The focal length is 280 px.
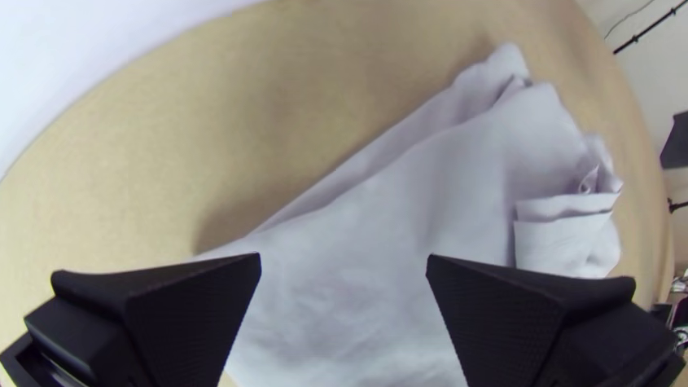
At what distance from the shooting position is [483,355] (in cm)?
6.5

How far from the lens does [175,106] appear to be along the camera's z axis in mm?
165

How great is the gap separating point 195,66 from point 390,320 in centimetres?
22.4

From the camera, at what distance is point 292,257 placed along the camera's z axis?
0.160 meters

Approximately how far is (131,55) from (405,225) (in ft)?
0.838

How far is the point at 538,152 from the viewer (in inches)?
6.17

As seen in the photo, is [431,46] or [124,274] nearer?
[124,274]

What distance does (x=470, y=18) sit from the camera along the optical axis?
9.05 inches

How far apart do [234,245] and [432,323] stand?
0.137 m

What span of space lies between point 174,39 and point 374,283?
0.239m

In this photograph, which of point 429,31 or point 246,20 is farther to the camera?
point 429,31

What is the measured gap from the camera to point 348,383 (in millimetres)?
153

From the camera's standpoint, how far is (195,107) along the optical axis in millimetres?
167

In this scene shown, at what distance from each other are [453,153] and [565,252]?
0.326 feet

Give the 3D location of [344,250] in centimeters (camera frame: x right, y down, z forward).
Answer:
(0.0, 3.4, 16.7)

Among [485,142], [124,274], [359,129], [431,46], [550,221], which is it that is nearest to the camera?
[124,274]

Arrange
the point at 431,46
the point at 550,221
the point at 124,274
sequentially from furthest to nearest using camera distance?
the point at 431,46, the point at 550,221, the point at 124,274

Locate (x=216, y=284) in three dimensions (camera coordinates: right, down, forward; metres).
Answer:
(-0.037, 0.027, 0.073)

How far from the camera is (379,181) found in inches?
6.60

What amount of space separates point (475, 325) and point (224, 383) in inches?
6.22

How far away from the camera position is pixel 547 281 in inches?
2.07

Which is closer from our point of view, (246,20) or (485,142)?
(485,142)

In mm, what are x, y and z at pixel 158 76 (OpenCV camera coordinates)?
(-141, -88, 165)
